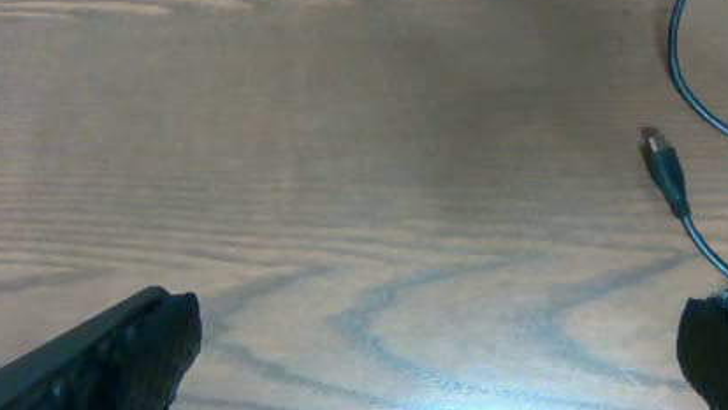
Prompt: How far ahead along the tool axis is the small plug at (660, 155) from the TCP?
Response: 23.7 cm

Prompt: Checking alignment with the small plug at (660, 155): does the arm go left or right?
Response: Right

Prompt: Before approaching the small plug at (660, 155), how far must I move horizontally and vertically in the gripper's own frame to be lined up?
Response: 13.4 cm to the right and 10.2 cm down

